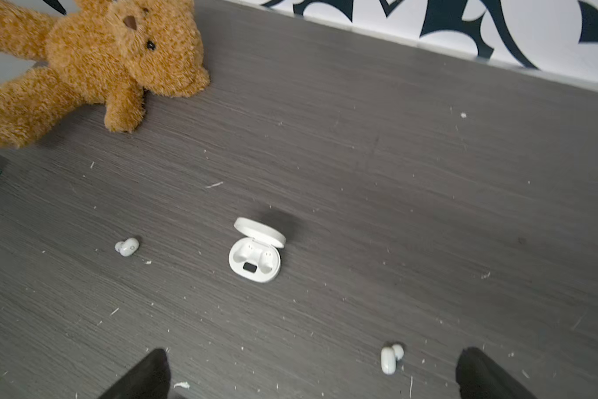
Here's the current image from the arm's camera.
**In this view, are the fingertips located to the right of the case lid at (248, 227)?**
yes

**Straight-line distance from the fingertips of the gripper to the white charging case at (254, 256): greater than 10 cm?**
yes

